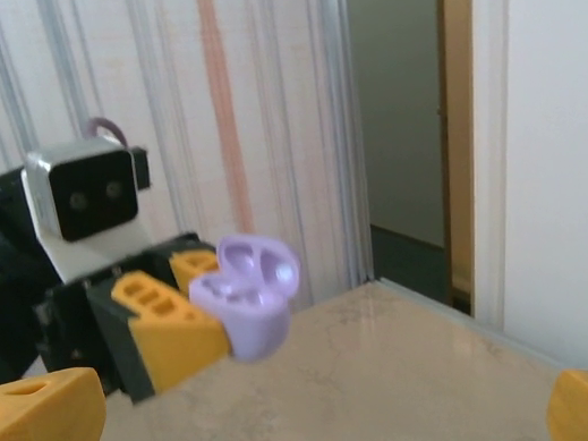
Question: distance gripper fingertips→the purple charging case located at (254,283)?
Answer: roughly 9.9 centimetres

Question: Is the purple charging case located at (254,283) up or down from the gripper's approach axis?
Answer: down

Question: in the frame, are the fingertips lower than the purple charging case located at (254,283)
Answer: yes

